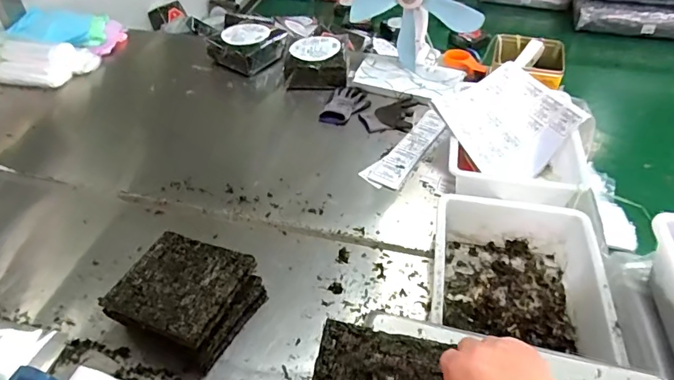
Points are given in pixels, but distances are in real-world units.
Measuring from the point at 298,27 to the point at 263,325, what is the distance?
6.011ft

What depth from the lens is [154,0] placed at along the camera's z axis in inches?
98.54

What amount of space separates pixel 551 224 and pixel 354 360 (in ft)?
1.984

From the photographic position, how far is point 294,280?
91.4cm

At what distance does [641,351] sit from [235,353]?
622 mm

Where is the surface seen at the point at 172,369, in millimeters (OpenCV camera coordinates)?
(-272, 297, 783)

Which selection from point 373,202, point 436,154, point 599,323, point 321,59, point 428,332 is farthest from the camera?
point 321,59

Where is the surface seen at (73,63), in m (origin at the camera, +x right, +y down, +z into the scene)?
(-0.833, -0.401, 1.502)

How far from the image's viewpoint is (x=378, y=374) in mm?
455

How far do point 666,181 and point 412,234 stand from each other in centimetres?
176.5

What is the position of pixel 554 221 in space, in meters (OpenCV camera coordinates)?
(0.421, 0.062, 0.918)

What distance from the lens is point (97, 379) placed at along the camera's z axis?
2.296 feet

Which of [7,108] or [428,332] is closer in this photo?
[428,332]

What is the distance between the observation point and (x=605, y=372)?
19.85 inches

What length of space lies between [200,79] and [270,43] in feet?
0.951

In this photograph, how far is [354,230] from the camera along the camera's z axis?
1.009 m

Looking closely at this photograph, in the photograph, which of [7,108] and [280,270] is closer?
[280,270]

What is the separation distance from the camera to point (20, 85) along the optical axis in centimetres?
147.3

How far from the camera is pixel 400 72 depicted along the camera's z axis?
1388 millimetres

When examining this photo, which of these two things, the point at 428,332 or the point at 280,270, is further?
the point at 280,270

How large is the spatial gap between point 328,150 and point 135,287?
58.0 centimetres

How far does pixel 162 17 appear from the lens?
8.158 ft

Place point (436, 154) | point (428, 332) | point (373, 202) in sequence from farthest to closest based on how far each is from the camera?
1. point (436, 154)
2. point (373, 202)
3. point (428, 332)
